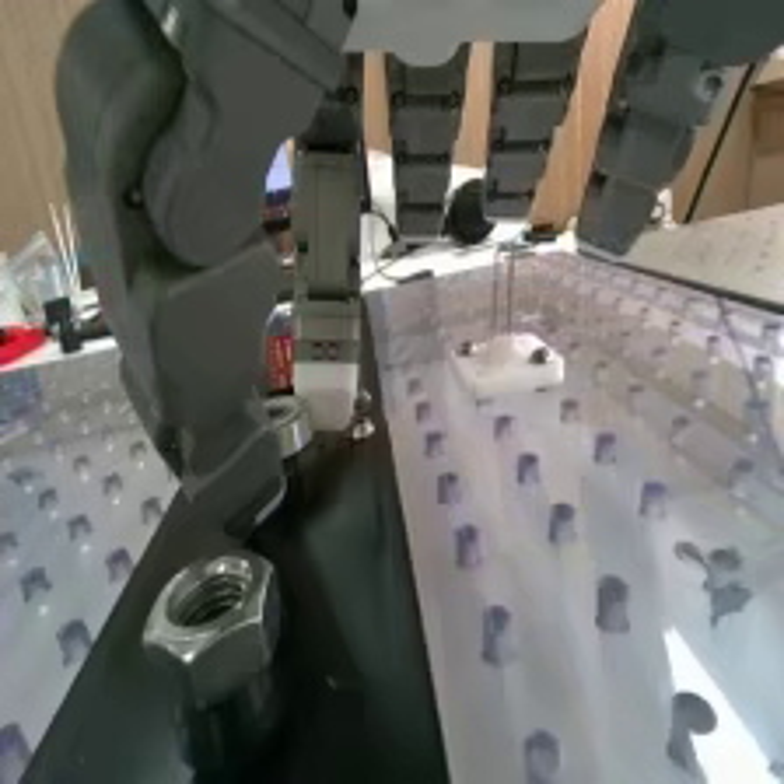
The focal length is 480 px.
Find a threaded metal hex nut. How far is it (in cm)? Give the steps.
Position in the image: (215, 624)
Opposite edges: (183, 574), (257, 672)
Apparent size = sqrt((257 - 183)**2 + (672 - 574)**2) = 123 px
Actual size ~ 1.9 cm
Depth = focal length * actual size / apparent size = 480 * 1.9 / 123 = 7.4 cm
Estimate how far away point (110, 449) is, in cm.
21.2
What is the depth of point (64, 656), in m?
0.110
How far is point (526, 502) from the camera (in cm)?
12.8
